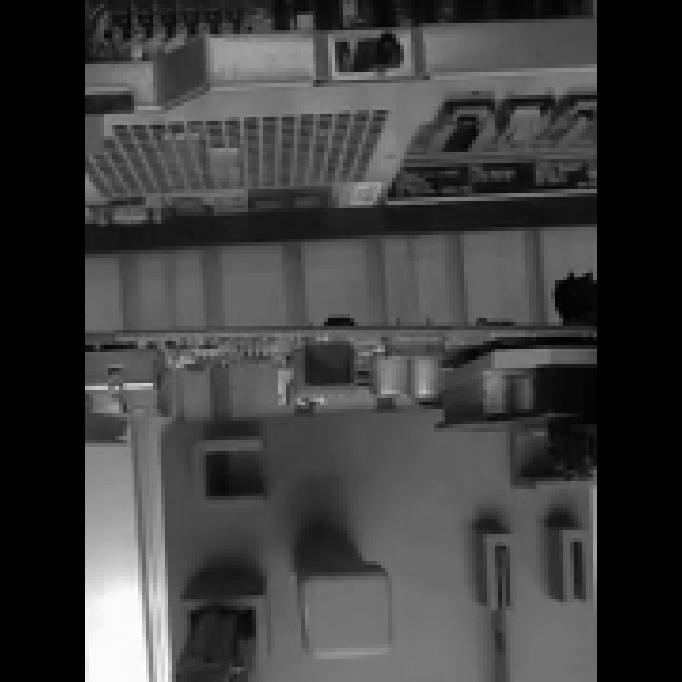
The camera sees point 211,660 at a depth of 296 millimeters.
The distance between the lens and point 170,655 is 419 millimeters.
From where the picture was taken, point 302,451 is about 431 millimeters away.
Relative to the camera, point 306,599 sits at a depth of 286 millimeters.
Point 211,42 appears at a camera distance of 278 millimeters.
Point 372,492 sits 432 millimeters from the camera.
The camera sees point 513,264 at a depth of 451 millimeters.
